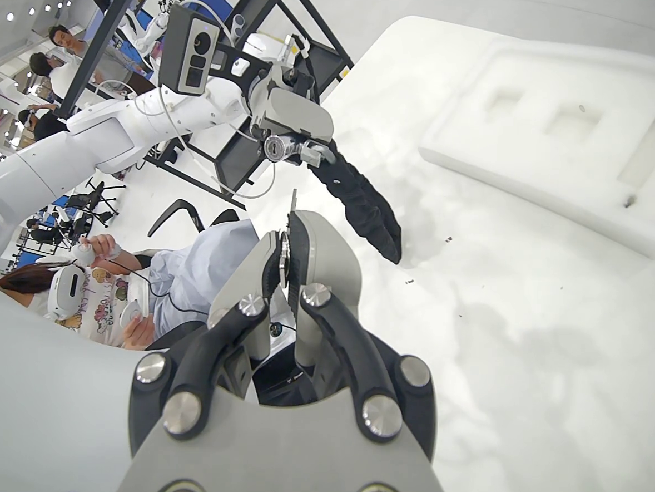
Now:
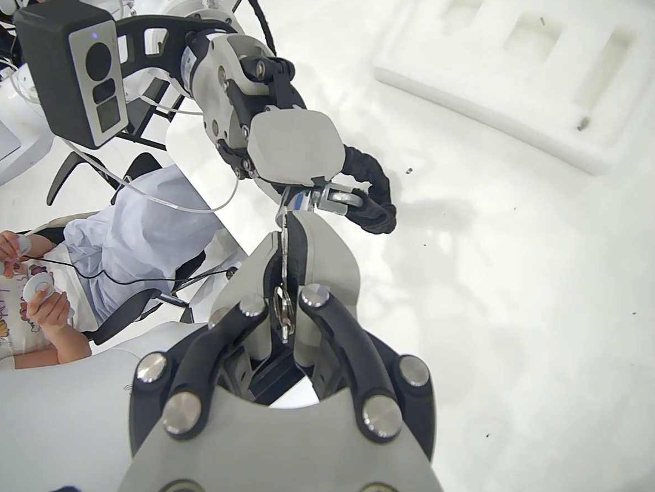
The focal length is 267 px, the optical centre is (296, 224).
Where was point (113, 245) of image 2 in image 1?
[182, 273]
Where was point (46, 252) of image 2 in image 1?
[133, 271]
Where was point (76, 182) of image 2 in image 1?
[174, 226]
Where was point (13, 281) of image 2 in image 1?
[101, 286]
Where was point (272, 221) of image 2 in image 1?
hidden
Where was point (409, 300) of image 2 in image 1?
[437, 375]
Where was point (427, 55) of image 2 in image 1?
[468, 139]
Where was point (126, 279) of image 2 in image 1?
[184, 306]
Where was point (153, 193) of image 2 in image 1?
[225, 237]
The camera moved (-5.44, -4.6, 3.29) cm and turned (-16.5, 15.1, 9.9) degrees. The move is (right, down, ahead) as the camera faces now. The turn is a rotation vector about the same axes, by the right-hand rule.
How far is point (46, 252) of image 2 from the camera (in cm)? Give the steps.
Match in image 1: (133, 271)
Lens distortion: too large to triangulate
Depth ≈ 72.3 cm
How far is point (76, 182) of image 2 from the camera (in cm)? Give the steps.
Match in image 1: (174, 226)
Lens distortion: too large to triangulate
Depth ≈ 195.8 cm
